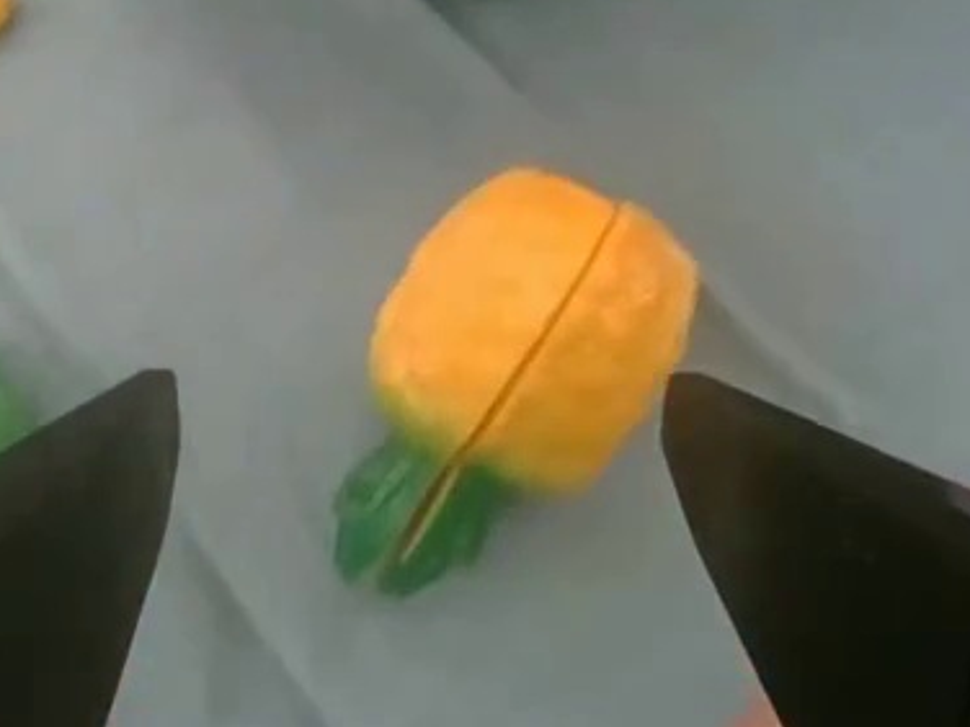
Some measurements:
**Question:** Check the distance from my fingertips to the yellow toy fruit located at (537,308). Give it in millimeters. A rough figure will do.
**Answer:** 28 mm

